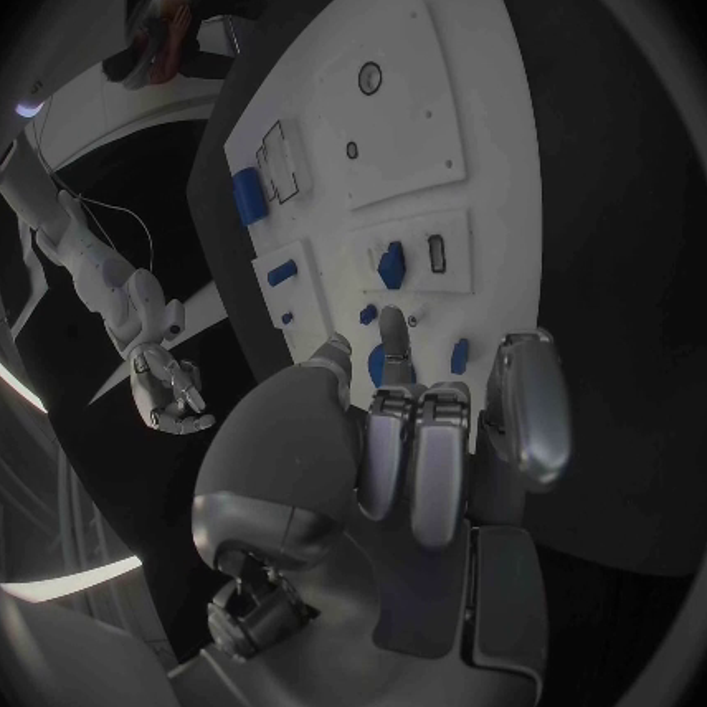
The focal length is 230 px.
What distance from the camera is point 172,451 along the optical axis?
940mm

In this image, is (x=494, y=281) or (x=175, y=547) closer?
(x=494, y=281)

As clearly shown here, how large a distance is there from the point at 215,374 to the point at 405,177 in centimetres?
126.0

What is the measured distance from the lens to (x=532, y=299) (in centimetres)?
12.3

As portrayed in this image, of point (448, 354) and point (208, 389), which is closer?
point (448, 354)

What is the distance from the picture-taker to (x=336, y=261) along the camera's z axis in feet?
0.757

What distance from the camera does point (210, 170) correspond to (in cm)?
32.4

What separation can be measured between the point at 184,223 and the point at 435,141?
1.429m

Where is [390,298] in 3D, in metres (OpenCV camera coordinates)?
(0.035, -0.042, 0.207)

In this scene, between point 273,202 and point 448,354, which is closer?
point 448,354

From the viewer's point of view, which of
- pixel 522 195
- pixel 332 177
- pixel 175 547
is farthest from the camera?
pixel 175 547

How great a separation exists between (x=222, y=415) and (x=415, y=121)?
1.330m

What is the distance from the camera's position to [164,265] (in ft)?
3.079

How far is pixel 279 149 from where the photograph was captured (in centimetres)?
18.4

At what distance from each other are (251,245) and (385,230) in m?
0.268

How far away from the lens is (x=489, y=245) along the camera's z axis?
12.9 cm

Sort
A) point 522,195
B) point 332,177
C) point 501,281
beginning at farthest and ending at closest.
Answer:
point 332,177 > point 501,281 > point 522,195

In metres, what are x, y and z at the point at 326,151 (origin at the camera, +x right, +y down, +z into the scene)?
(-0.025, -0.151, 0.175)

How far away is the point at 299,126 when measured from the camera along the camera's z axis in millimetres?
177

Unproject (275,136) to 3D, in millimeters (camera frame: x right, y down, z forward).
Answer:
(-78, -176, 177)

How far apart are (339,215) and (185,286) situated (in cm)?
125.6

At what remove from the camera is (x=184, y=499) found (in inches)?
37.94

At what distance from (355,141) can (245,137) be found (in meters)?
0.191
